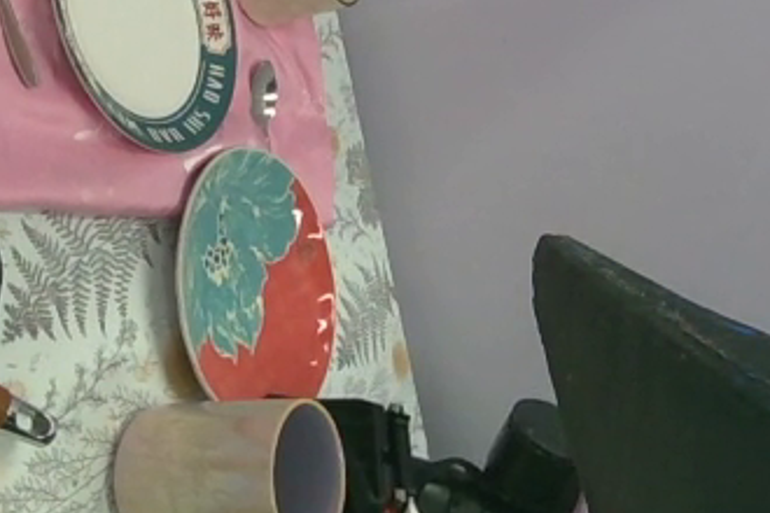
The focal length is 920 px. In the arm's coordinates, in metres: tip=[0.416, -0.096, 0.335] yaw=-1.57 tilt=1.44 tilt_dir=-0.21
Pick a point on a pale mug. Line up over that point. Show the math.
Pale mug: at (213, 479)
Where the gripper would land: left of the image
Gap right in the image ~ 0.324 m
Gap up in the image ~ 0.000 m
Image right, in the arm's axes = (cos(yaw), sin(yaw)) = (cos(-1.57), sin(-1.57)) = (0.001, -1.000)
Image up, in the arm's axes = (-sin(yaw), cos(yaw)) = (1.000, 0.001)
Move = gap right * image right + gap up * image up = 0.324 * (0.001, -1.000) + 0.000 * (1.000, 0.001) = (0.000, -0.324) m
New position = tip + move = (0.416, -0.096) + (0.000, -0.324) = (0.416, -0.420) m
Distance to move = sqrt(0.000**2 + (-0.324)**2) = 0.324 m
Lined up before moving (within 0.02 m)? 0.324 >= 0.02, so no
